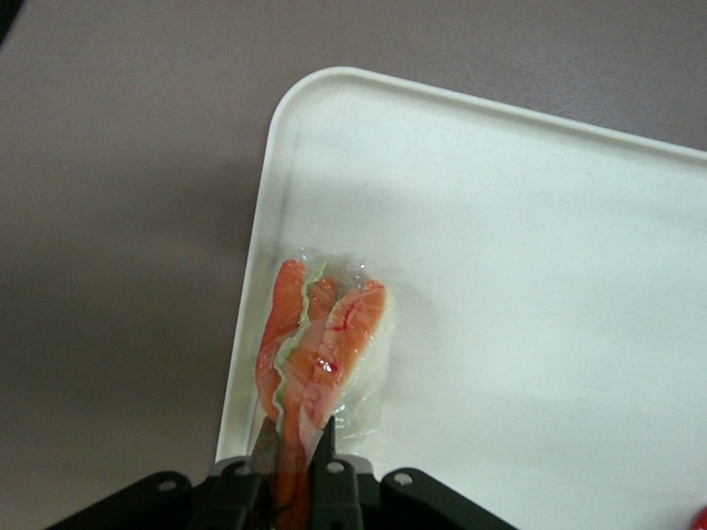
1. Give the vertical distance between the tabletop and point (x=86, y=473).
Measured up from the tabletop, point (x=86, y=473) is at 0.0 cm.
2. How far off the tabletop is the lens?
The lens's height over the tabletop is 21.7 cm.
